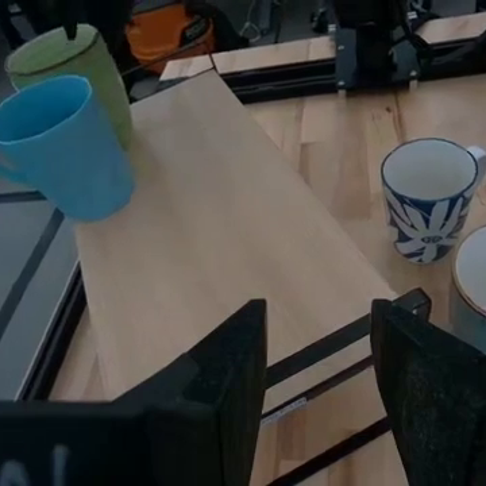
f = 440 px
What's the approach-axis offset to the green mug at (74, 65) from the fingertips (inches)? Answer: 12.2 in
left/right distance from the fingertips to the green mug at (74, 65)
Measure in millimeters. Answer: left: 195 mm
